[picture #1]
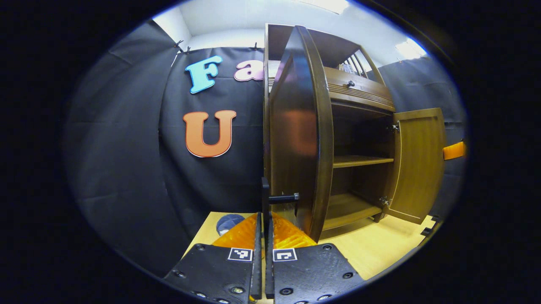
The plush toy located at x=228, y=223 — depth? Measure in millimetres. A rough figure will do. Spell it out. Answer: three hundred five millimetres
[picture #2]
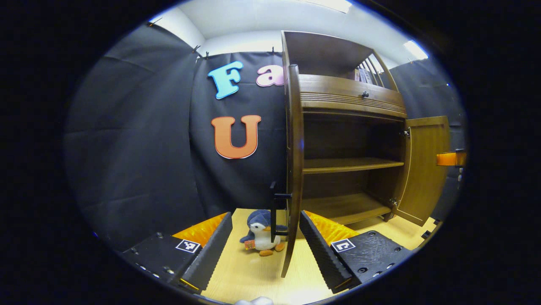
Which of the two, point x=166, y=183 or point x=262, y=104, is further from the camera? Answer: point x=262, y=104
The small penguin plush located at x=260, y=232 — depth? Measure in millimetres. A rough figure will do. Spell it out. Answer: three hundred ninety-seven millimetres
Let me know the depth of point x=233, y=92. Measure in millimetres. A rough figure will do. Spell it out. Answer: seven hundred sixty-seven millimetres
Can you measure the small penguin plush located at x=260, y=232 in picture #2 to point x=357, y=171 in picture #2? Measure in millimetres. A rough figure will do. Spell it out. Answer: seven hundred eleven millimetres
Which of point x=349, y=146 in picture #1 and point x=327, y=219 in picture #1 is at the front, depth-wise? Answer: point x=327, y=219 in picture #1
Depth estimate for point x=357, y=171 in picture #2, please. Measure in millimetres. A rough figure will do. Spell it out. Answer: seven hundred twenty-six millimetres
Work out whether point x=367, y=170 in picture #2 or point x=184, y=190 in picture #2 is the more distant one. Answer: point x=367, y=170 in picture #2
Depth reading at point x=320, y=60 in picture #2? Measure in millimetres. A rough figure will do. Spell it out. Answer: six hundred three millimetres
